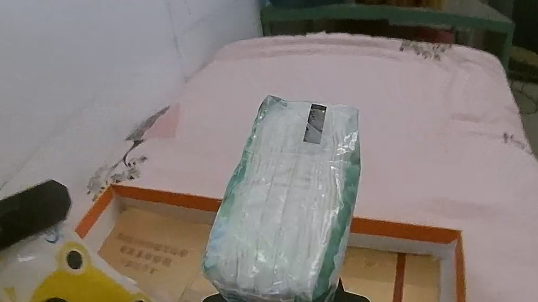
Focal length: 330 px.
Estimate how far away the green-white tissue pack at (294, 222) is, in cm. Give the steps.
Physical size ≈ 2.7 cm
Endpoints: (220, 206), (348, 235)
Apparent size = √((348 − 220)² + (235 − 206)²) = 131 px
Depth = focal length × physical size / apparent size = 330 × 2.7 / 131 = 6.8 cm
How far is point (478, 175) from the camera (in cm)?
29.3
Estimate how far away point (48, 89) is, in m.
0.301
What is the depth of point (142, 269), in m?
0.243
